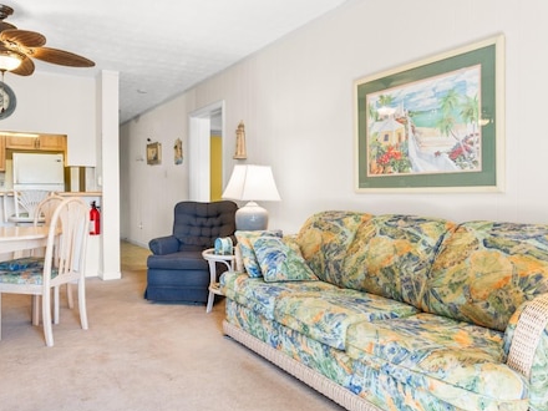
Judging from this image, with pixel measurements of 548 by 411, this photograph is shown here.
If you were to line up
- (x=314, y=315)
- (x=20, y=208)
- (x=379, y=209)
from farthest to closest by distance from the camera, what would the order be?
(x=20, y=208), (x=379, y=209), (x=314, y=315)

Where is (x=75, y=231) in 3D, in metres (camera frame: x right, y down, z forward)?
(-1.49, 0.19, 3.17)

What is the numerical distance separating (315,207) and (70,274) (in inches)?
79.8

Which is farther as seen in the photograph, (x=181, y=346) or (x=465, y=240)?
(x=181, y=346)

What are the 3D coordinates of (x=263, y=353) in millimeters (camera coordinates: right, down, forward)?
(-68, 895, 2660)

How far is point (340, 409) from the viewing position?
7.04ft

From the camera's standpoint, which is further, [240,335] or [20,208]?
[20,208]

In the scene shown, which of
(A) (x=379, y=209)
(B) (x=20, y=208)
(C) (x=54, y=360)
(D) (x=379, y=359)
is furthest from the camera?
(B) (x=20, y=208)

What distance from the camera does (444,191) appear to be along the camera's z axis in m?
2.69

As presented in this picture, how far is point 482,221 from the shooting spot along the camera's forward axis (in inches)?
93.7

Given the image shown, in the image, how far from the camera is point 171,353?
2.80 metres

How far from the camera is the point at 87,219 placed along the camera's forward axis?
321cm

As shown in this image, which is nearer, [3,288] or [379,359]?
[379,359]

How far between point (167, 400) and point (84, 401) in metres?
0.42

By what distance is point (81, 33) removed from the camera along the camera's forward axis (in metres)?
3.81

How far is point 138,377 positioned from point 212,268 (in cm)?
124

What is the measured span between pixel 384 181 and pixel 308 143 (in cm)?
93

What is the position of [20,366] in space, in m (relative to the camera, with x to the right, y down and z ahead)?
(-1.53, 0.97, 2.57)

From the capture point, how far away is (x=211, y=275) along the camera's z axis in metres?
3.75

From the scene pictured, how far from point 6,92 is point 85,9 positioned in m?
2.30

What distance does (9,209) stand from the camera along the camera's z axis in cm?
485

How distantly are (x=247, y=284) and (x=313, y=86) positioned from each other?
185cm

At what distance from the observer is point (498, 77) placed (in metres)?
2.37
